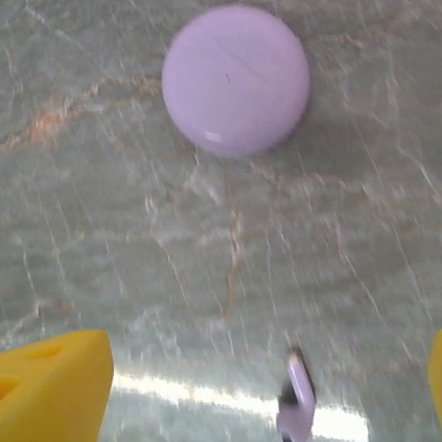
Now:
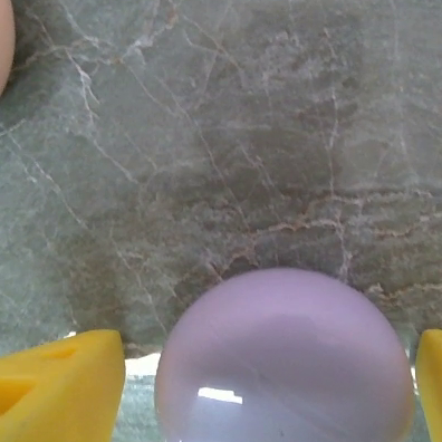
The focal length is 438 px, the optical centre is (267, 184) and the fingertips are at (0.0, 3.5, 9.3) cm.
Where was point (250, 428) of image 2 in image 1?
[211, 72]
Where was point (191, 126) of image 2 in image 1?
out of view
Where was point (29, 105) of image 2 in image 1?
out of view
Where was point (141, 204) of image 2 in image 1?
out of view
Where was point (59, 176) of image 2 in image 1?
out of view
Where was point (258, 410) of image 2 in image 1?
[216, 61]
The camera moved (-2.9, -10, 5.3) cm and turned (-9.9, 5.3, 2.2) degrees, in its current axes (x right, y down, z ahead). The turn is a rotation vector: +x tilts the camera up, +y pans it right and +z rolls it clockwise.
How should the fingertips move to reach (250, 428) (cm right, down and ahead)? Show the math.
In image 1: (211, 72)
Lens distortion: small
With the camera's turn undone = (211, 72) rotated by (9.9, -5.3, -2.2) degrees = (158, -13)
Parallax in y = -13 − 428 = -441 px
Pixels from centre = -13 − 184 = -197 px
Depth = (focal length × move down − pixels from centre × move ahead) / parallax = (438 × (-10) − (-197) × 5.3) / (-441) = (-4380 − (-1044.1)) / (-441) = -3335.9 / (-441) = 7.6 cm
Right of the camera = (x − centre x) × depth / focal length = (250 − 267) × 7.6 / 438 = -0.3 cm
Down from the camera = (y − centre y) × depth / focal length = (428 − 184) × 7.6 / 438 = 4.2 cm
From the fingertips = (right, down, depth) − fingertips = (-0.3, 4.2, 7.6) − (0.0, 3.5, 9.3) = (-0.3, 0.7, -1.7) cm
Between the fingers? yes
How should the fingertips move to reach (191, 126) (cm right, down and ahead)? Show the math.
In image 1: out of view, so can't triangulate
Estimated depth ≈ 8.4 cm
Right of the camera = (x − centre x) × depth / focal length = (191 − 267) × 8.4 / 438 = -1.5 cm
Down from the camera = (y − centre y) × depth / focal length = (126 − 184) × 8.4 / 438 = -1.1 cm
From the fingertips = (right, down, depth) − fingertips = (-1.5, -1.1, 8.4) − (0.0, 3.5, 9.3) = (-1.5, -4.6, -0.9) cm
Between the fingers? no
